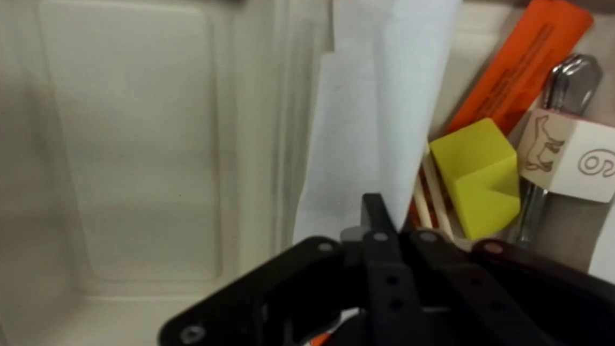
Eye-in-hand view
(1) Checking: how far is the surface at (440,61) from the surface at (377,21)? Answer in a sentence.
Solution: The distance from the surface at (440,61) to the surface at (377,21) is 2.8 cm.
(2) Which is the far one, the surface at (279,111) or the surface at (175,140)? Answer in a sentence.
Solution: Between the surface at (279,111) and the surface at (175,140), the object deeper in the scene is the surface at (175,140).
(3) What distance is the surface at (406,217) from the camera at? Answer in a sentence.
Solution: The camera sees the surface at (406,217) at a depth of 14.4 cm.
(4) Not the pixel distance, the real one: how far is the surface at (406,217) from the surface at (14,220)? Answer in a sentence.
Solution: From the surface at (406,217) to the surface at (14,220) it is 18.7 cm.
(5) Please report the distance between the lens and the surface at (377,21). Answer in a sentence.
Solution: The surface at (377,21) appears at a camera distance of 14.6 cm.
